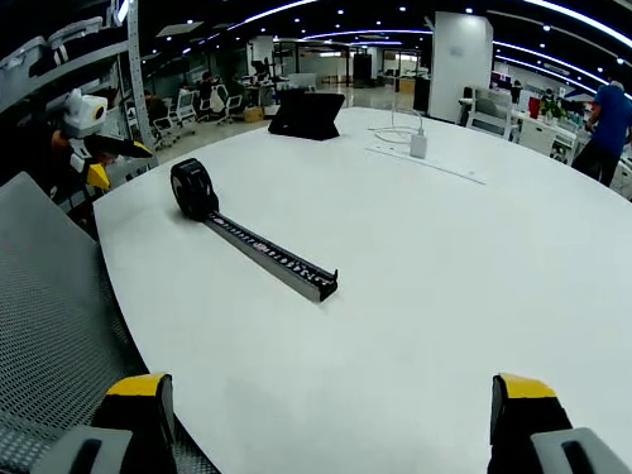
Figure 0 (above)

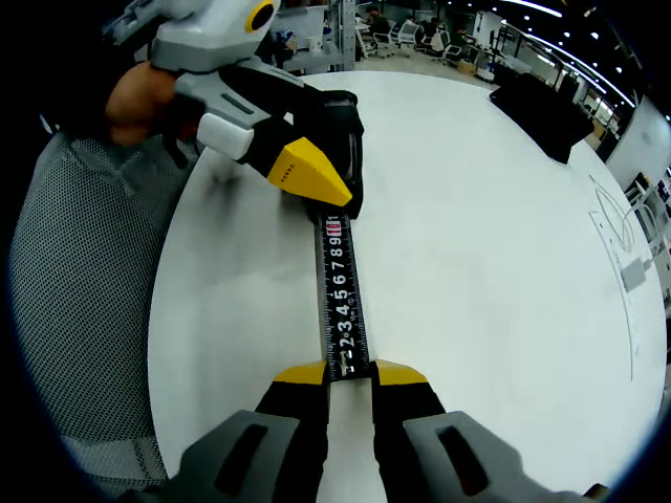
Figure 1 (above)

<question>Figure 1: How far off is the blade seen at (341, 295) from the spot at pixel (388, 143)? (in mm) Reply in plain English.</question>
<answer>The spot at pixel (388, 143) and the blade seen at (341, 295) are 185 mm apart.</answer>
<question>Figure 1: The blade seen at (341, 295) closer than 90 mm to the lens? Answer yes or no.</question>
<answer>No.</answer>
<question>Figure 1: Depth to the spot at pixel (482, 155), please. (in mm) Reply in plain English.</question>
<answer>Seen from the camera, the spot at pixel (482, 155) lies at a depth of 221 mm.</answer>
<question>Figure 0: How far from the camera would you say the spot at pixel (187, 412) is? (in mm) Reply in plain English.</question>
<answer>The estimated depth of the spot at pixel (187, 412) from the camera is 157 mm.</answer>
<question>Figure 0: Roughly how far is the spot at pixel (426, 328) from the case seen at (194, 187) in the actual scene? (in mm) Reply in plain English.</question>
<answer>The actual distance between the spot at pixel (426, 328) and the case seen at (194, 187) is close to 347 mm.</answer>
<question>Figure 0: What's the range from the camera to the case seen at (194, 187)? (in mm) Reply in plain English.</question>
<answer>The case seen at (194, 187) sits 358 mm from the camera.</answer>
